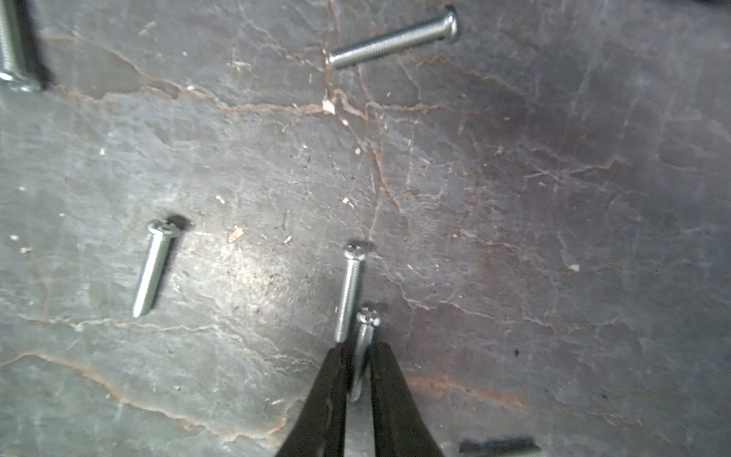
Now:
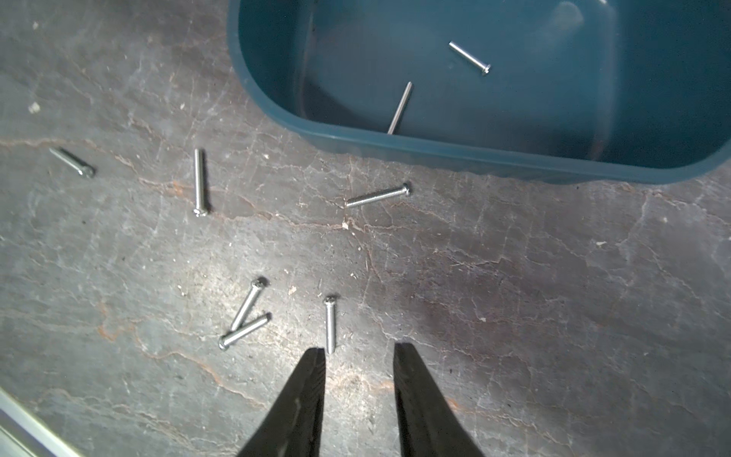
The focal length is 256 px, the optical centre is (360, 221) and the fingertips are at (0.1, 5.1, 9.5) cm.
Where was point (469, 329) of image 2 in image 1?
[551, 285]
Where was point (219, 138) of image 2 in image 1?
out of view
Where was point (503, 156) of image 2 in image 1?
out of view
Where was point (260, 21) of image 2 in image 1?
out of view
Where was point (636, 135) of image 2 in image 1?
out of view
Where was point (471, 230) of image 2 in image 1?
[565, 109]
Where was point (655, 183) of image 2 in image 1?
out of view
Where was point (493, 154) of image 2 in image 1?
out of view
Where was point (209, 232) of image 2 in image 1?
[56, 128]
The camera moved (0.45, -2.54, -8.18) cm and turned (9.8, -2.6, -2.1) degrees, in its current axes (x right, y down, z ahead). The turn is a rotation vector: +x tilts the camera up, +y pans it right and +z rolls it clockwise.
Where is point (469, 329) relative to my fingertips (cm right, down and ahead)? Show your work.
Same point in image 1: (551, 285)
Lens distortion: small
With the camera's turn undone = (551, 285) rotated by (-9.8, 2.6, 2.1) degrees = (579, 346)
Disparity in x = 579 - 469 = 110 px
Pixels from centre = 579 - 360 = 219 px
Depth = (focal length * move right - pixels from centre * move ahead) / disparity = (256 * 0.45 - 219 * (-8.18)) / 110 = (115.2 - (-1791.42)) / 110 = 1906.62 / 110 = 17.3 cm
Right of the camera ~ 7.4 cm
Down from the camera ~ 6.8 cm
From the fingertips = (right, down, depth) - fingertips = (7.4, 6.8, 17.3) - (0.1, 5.1, 9.5) = (7.3, 1.7, 7.8) cm
Would the fingertips close on that exact spot? no
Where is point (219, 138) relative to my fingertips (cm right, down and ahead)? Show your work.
Same point in image 1: out of view, so can't triangulate
Depth by eye ~ 18.4 cm
Right of the camera ~ -10.1 cm
Down from the camera ~ -5.5 cm
From the fingertips = (right, down, depth) - fingertips = (-10.1, -5.5, 18.4) - (0.1, 5.1, 9.5) = (-10.2, -10.6, 8.9) cm
Would the fingertips close on that exact spot? no
